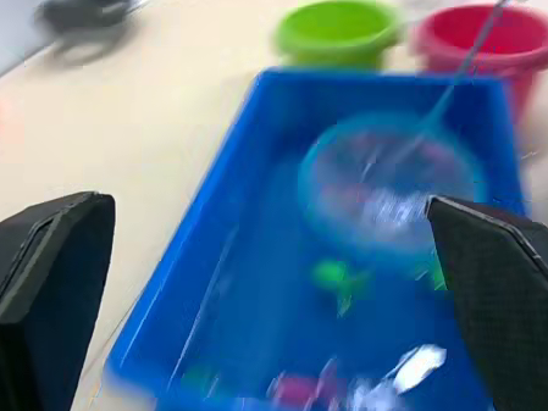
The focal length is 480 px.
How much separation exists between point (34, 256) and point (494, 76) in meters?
0.372

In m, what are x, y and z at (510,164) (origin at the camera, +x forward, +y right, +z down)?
(0.286, 0.140, -0.025)

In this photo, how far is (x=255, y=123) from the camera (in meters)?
0.372

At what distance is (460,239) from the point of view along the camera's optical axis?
0.292 ft

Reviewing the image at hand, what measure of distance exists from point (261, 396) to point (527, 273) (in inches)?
9.01

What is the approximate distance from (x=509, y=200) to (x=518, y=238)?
0.743ft

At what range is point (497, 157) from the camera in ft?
1.023

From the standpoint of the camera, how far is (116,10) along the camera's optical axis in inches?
26.70

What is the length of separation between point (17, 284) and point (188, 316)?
23.6 cm

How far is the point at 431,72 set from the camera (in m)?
0.406

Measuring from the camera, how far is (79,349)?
3.12 inches

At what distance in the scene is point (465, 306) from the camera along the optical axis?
0.088m

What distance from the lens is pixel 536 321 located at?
6.8cm

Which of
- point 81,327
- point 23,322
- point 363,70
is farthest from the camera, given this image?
point 363,70

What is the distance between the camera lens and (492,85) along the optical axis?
353 mm

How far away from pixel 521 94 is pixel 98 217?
1.276 ft

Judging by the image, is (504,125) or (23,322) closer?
(23,322)

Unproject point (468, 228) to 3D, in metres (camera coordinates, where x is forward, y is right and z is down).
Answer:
(0.086, 0.034, 0.004)

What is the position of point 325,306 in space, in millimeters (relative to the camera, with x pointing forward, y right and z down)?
(302, 31, 63)

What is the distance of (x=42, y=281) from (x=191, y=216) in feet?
0.748

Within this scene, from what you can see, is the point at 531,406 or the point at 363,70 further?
the point at 363,70

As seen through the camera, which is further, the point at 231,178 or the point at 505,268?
the point at 231,178

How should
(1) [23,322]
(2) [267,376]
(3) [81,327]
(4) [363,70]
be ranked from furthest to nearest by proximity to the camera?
(4) [363,70] → (2) [267,376] → (3) [81,327] → (1) [23,322]
